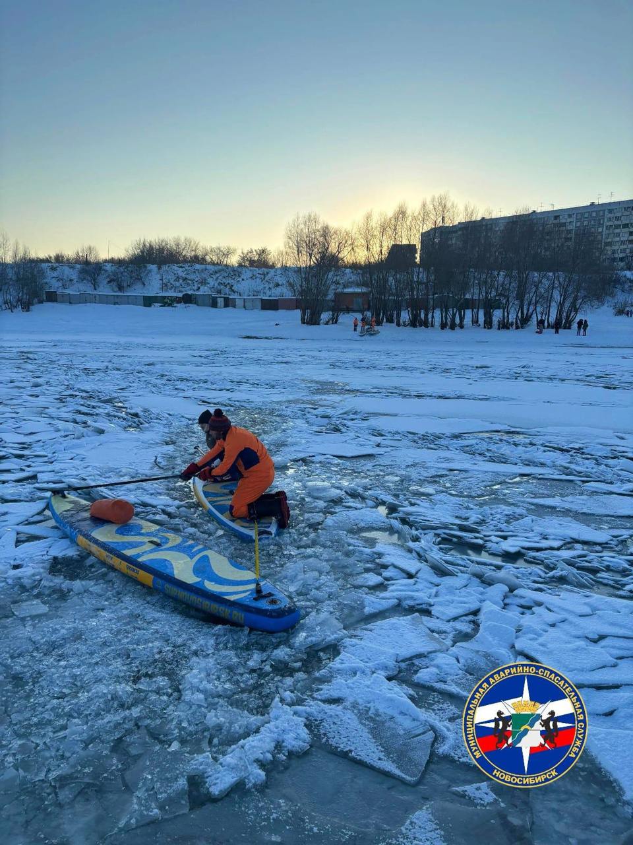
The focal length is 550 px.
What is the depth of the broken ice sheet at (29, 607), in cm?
411.3
